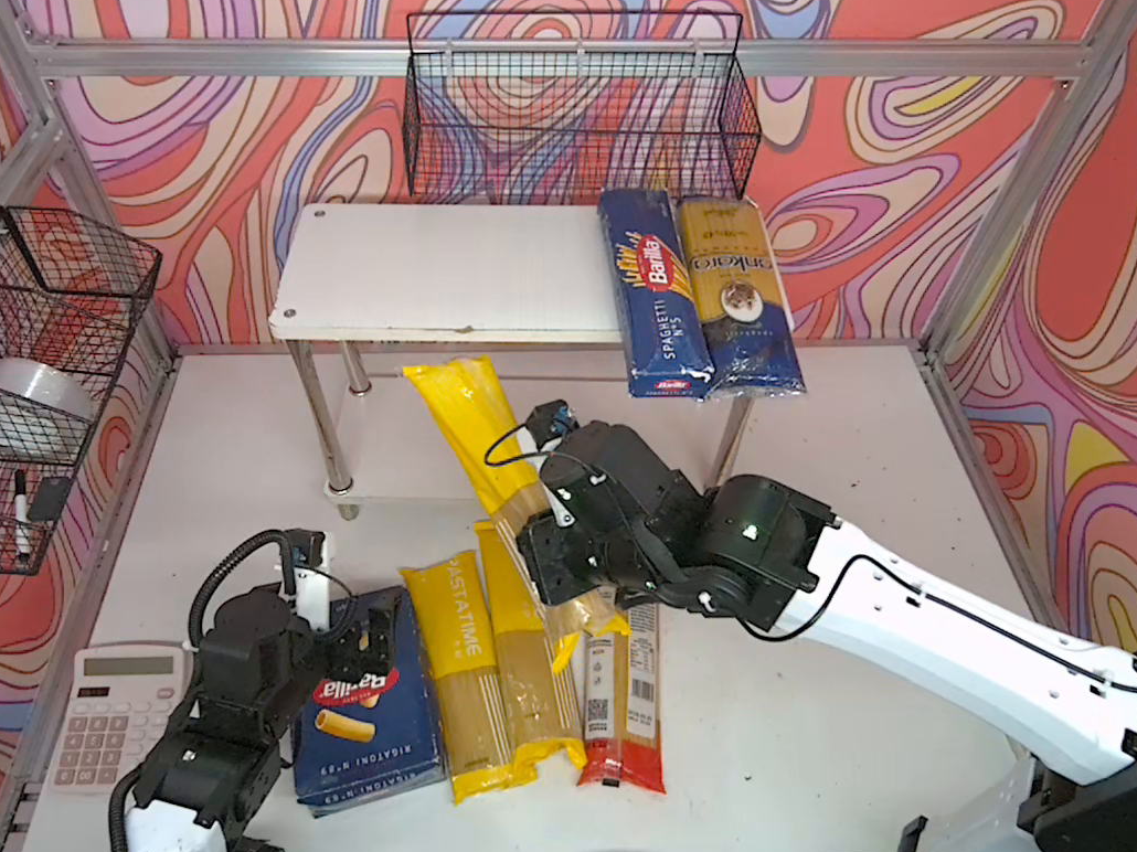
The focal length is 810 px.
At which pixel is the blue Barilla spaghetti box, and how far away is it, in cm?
(667, 358), 68.9 cm
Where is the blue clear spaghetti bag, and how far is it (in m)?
(756, 352), 0.707 m
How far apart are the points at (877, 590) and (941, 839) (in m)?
0.310
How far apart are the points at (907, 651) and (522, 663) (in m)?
0.501
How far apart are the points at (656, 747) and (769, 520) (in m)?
0.461
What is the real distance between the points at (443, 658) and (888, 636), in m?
0.558
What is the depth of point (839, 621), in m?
0.457
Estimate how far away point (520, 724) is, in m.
0.839
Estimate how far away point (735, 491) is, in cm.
51.5
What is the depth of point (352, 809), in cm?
81.7
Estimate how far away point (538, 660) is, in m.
0.891
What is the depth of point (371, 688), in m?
0.828
